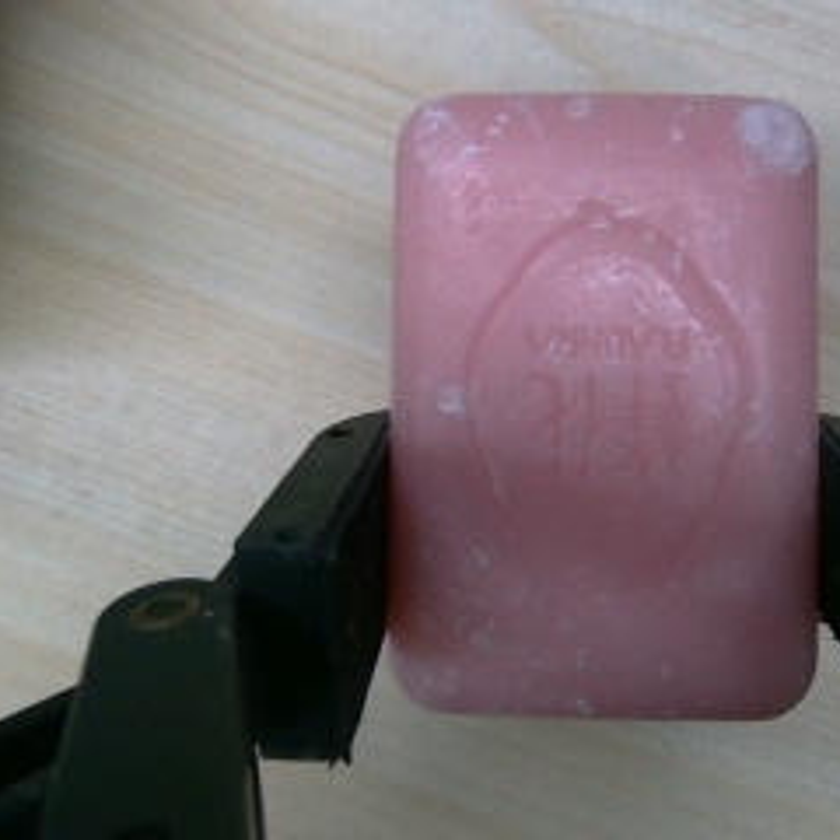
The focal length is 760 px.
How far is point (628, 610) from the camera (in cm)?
8.7
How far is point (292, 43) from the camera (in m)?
0.14
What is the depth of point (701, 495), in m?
0.09
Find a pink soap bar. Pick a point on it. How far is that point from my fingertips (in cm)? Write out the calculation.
Where the fingertips would meet: pixel (594, 463), depth: about 11.2 cm
Pink soap bar: pixel (603, 393), depth: about 8.5 cm
Ahead = object depth - fingertip depth = 8.5 - 11.2 = -2.7 cm
Right of the fingertips: about -0.1 cm
Down from the fingertips: about -0.9 cm
Total distance = sqrt(ahead^2 + right^2 + down^2) = sqrt((-2.7)^2 + (-0.1)^2 + (-0.9)^2) = 2.8 cm
